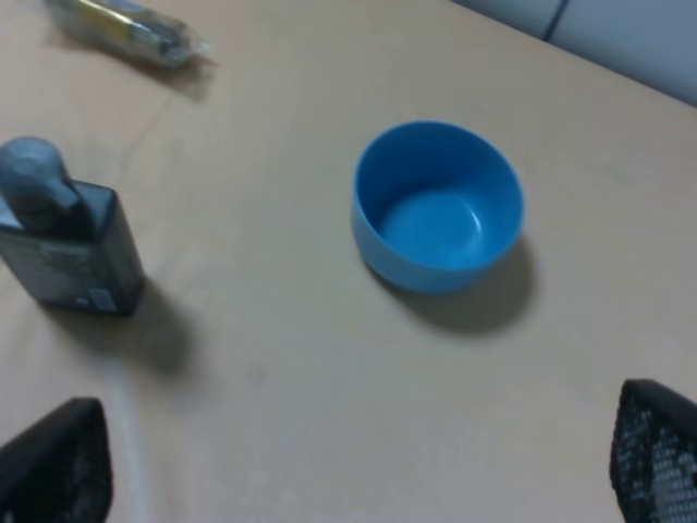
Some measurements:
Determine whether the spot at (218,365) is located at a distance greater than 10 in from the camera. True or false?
true
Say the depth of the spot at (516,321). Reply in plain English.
Seen from the camera, the spot at (516,321) lies at a depth of 18.0 in.
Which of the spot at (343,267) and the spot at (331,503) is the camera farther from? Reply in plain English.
Comparing the spot at (331,503) and the spot at (343,267), the more distant object is the spot at (343,267).
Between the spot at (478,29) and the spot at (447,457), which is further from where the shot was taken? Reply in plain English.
Of the two, the spot at (447,457) and the spot at (478,29), the farther is the spot at (478,29).
